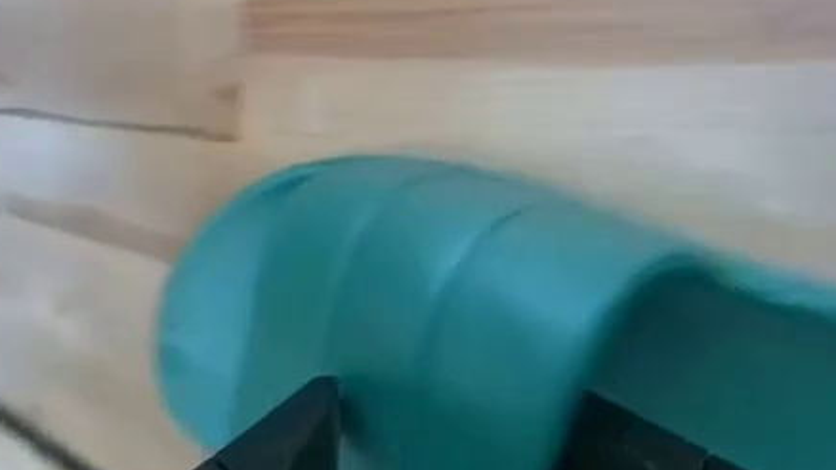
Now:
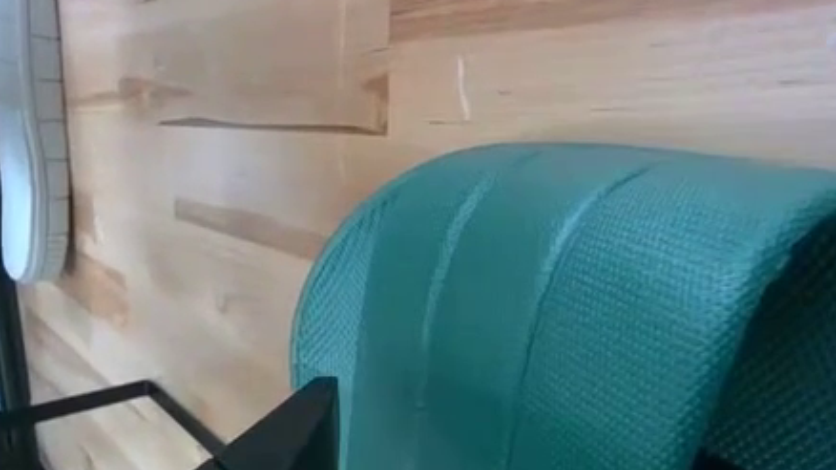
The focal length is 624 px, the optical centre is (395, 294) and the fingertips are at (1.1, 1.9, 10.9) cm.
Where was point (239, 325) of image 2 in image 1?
[81, 326]
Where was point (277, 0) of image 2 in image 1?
out of view
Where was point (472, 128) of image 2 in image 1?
[324, 142]
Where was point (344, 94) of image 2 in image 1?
[192, 99]
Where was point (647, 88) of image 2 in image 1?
[488, 120]
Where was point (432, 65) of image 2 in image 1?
[287, 81]
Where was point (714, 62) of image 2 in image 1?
[546, 103]
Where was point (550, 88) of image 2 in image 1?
[399, 112]
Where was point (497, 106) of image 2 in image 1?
[349, 123]
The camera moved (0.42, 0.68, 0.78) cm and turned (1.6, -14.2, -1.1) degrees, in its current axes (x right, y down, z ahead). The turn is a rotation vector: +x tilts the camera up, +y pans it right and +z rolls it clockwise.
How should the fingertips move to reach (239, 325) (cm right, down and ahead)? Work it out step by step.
Same point in image 1: (81, 326)
Lens distortion: small, but the point shifts too little to triangulate reliably
Estimated depth: about 26.9 cm
Right of the camera = (x - centre x) * depth / focal length = (239 - 395) * 26.9 / 624 = -6.7 cm
Down from the camera = (y - centre y) * depth / focal length = (325 - 294) * 26.9 / 624 = 1.3 cm
From the fingertips = (right, down, depth) - fingertips = (-6.7, 1.3, 26.9) - (1.1, 1.9, 10.9) = (-7.8, -0.6, 16.0) cm
Between the fingers? no
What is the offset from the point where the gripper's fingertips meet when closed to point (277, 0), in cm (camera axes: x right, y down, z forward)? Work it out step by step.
Same point in image 1: out of view, so can't triangulate
Estimated depth: about 21.0 cm
Right of the camera = (x - centre x) * depth / focal length = (277 - 395) * 21.0 / 624 = -4.0 cm
Down from the camera = (y - centre y) * depth / focal length = (0 - 294) * 21.0 / 624 = -9.9 cm
From the fingertips = (right, down, depth) - fingertips = (-4.0, -9.9, 21.0) - (1.1, 1.9, 10.9) = (-5.1, -11.8, 10.1) cm
Between the fingers? no
